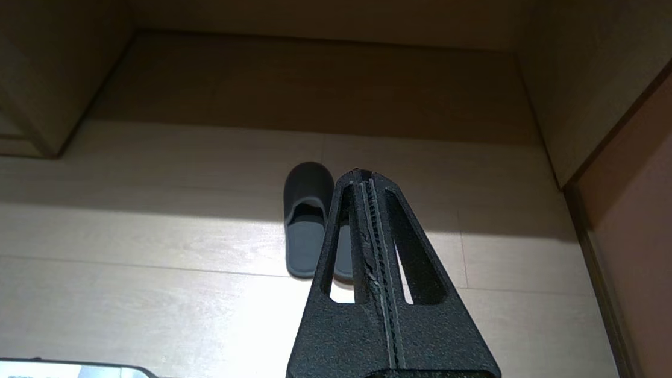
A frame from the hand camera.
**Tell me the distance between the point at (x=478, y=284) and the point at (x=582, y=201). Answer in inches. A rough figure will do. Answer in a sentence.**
distance from the point at (x=478, y=284) to the point at (x=582, y=201) is roughly 12 in

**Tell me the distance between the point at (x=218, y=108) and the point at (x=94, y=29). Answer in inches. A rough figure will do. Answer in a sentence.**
distance from the point at (x=218, y=108) to the point at (x=94, y=29) is roughly 15 in

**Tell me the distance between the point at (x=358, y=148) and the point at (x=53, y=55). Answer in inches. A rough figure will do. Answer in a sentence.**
distance from the point at (x=358, y=148) to the point at (x=53, y=55) is roughly 28 in

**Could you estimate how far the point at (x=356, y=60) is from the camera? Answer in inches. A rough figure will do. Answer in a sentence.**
Along the camera's viewing axis, the point at (x=356, y=60) is 45 in out.

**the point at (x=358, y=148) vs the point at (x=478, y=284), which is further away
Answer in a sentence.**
Of the point at (x=358, y=148) and the point at (x=478, y=284), the one farther from the camera is the point at (x=358, y=148).

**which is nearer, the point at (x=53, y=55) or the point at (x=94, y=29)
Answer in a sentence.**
Between the point at (x=94, y=29) and the point at (x=53, y=55), the nearer to the camera turns out to be the point at (x=53, y=55).

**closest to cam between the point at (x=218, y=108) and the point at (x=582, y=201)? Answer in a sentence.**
Comparing how far the point at (x=218, y=108) and the point at (x=582, y=201) are from the camera, the nearer is the point at (x=582, y=201).

